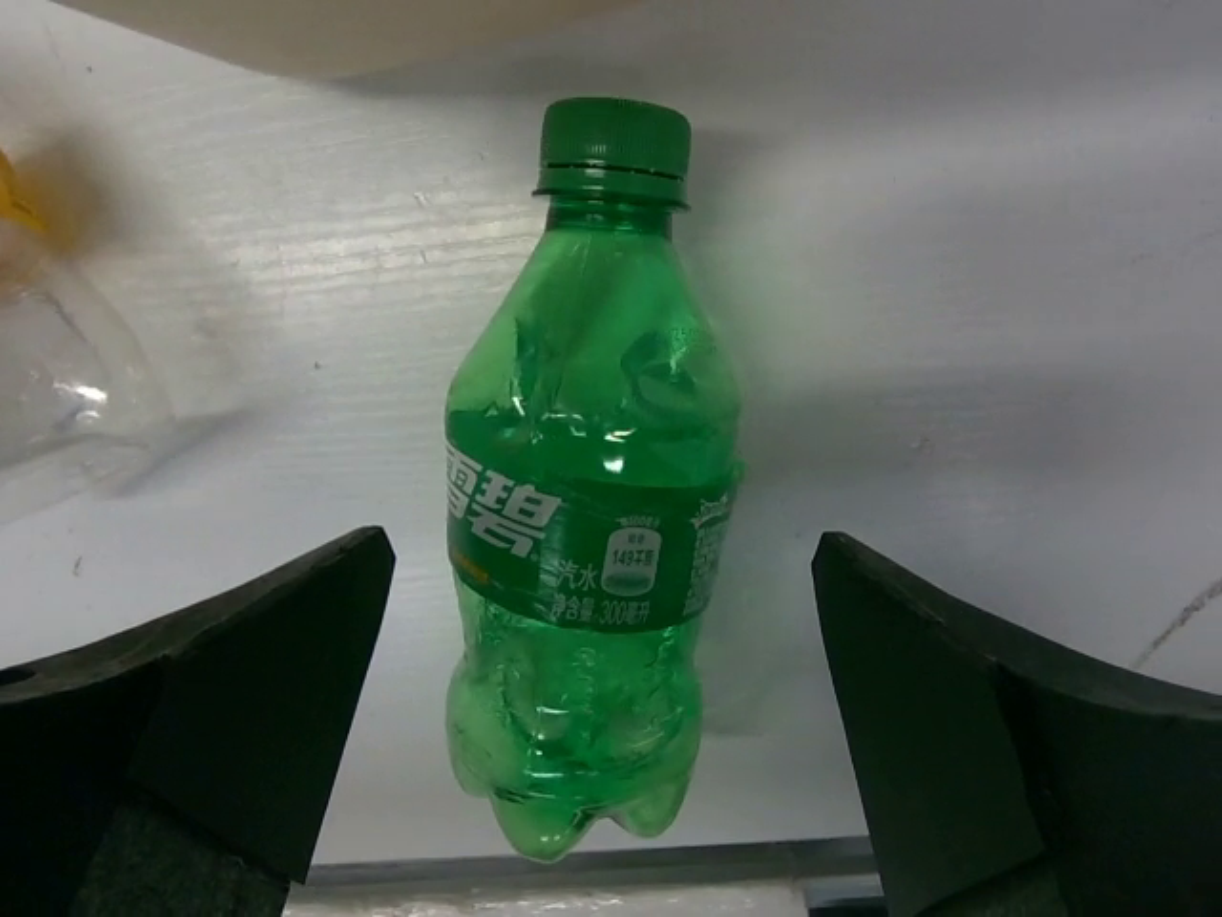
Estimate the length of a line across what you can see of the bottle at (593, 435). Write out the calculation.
Actual span ≈ 14.2 cm
Edge pixels: (593, 100), (593, 822)
Span in pixels = 822 - 100 = 722 px
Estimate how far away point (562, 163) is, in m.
0.141
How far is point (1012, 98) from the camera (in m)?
0.171
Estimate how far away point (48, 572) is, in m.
0.218
